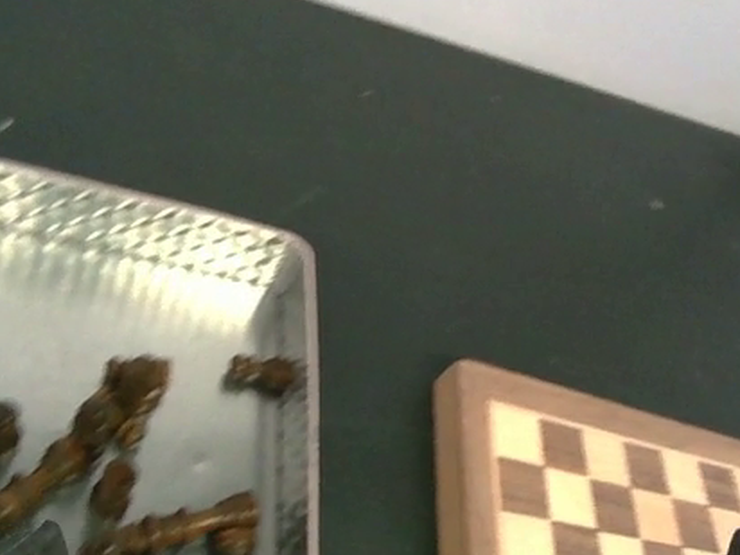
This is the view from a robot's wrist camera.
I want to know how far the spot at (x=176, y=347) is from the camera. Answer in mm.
Its depth is about 342 millimeters.
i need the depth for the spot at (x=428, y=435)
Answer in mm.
379 millimeters from the camera.
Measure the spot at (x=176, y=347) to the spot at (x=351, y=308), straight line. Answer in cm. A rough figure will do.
Approximately 11 centimeters.
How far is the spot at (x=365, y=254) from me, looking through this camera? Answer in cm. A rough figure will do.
The camera is 44 centimeters from the spot at (x=365, y=254).
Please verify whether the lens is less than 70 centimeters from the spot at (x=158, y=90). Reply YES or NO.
YES
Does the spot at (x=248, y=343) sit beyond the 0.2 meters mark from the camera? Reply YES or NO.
YES
